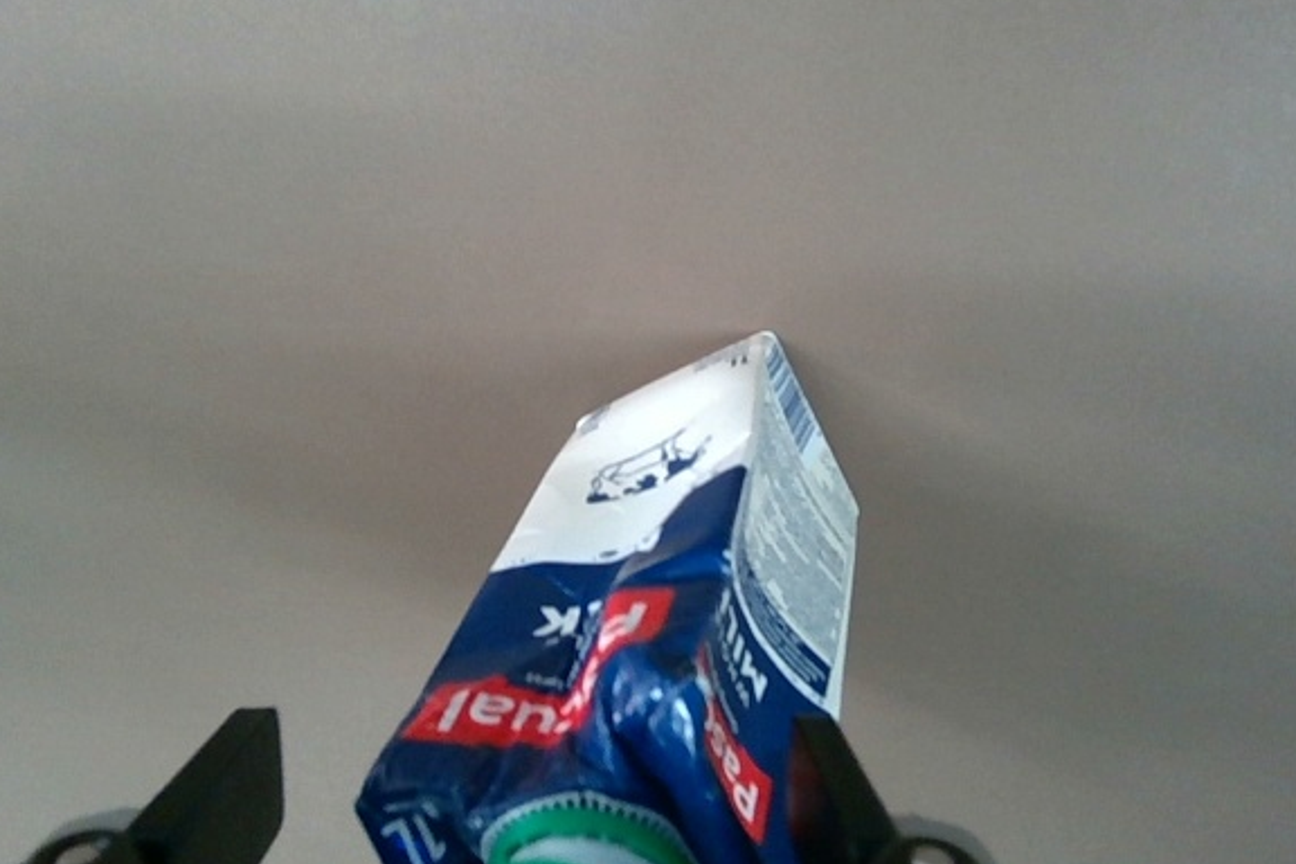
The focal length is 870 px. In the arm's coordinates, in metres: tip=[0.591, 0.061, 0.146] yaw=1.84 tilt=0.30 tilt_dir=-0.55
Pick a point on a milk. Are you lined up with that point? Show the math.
Milk: at (655, 662)
Spot straight below the gripper: (544, 736)
Error right in the picture: about 0.025 m
Error up in the picture: about 0.038 m
Picture right, in the arm's axes = (cos(yaw), sin(yaw)) = (cos(1.84), sin(1.84)) = (-0.266, 0.964)
Picture up, in the arm's axes = (-sin(yaw), cos(yaw)) = (-0.964, -0.266)
Move = error right * picture right + error up * picture up = 0.025 * (-0.266, 0.964) + 0.038 * (-0.964, -0.266) = (-0.043, 0.014) m
New position = tip + move = (0.591, 0.061) + (-0.043, 0.014) = (0.548, 0.075) m
Length of the move = sqrt((-0.043)^2 + 0.014^2) = 0.045 m
Lined up (within 0.02 m)? 0.045 >= 0.02, so no
